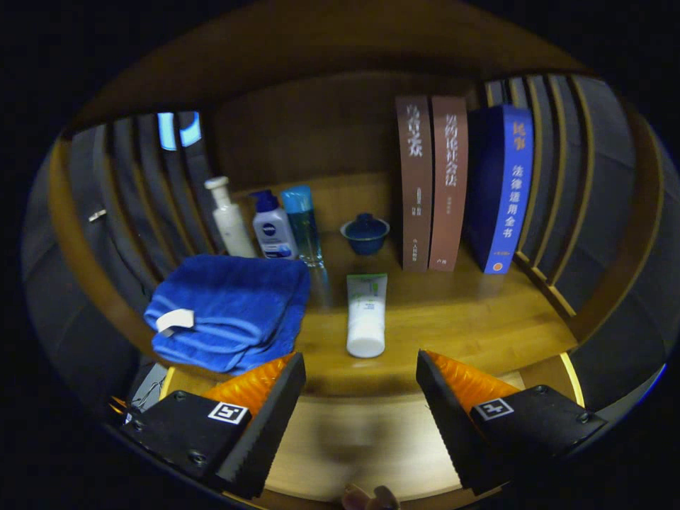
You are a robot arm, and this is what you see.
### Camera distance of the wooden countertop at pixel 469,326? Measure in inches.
Looks like 8.6 inches.

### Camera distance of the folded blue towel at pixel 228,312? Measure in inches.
Looks like 8.1 inches.

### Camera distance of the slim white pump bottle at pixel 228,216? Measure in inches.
Looks like 12.8 inches.

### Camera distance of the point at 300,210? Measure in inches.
Looks like 12.1 inches.

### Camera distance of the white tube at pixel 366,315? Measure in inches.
Looks like 8.8 inches.

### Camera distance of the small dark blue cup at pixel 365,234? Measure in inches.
Looks like 13.7 inches.

